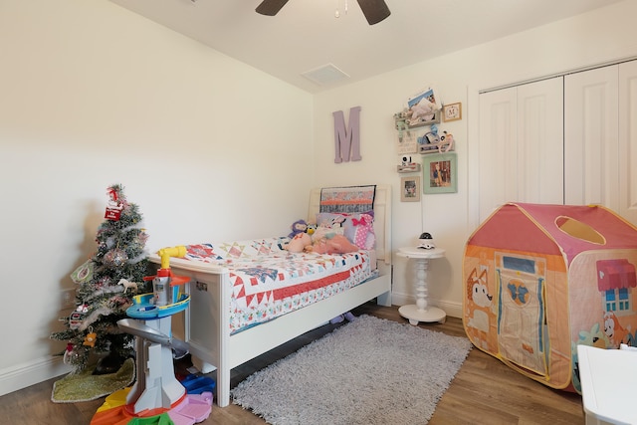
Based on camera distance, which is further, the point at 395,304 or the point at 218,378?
the point at 395,304

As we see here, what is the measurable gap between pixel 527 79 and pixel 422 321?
2.27 metres

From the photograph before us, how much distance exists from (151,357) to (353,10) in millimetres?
2590

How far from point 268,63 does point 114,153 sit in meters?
1.74

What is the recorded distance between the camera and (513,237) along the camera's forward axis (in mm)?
1957

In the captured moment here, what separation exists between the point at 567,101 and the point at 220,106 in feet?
9.72

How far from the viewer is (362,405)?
1.58m

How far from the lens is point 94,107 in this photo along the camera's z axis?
2107 millimetres

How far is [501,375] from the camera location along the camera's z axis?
1.85 metres

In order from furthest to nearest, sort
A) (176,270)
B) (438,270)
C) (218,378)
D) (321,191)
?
(321,191), (438,270), (176,270), (218,378)

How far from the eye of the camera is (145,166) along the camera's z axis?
2.36 m

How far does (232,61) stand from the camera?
300 cm

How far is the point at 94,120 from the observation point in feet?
6.91

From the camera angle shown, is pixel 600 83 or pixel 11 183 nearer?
pixel 11 183

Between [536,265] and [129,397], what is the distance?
2346mm

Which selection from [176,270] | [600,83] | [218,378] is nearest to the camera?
[218,378]

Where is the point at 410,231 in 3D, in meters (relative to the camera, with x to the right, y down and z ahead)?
(0.97, 0.20, 3.18)

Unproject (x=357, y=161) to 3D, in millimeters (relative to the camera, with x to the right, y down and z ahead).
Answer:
(464, -599, 3568)

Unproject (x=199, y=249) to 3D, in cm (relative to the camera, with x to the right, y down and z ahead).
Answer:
(-97, 30, 247)

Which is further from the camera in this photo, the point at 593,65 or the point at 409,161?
the point at 409,161

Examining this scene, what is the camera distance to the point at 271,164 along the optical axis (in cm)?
342

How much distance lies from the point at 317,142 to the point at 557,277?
292cm

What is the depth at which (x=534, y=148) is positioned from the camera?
99.7 inches
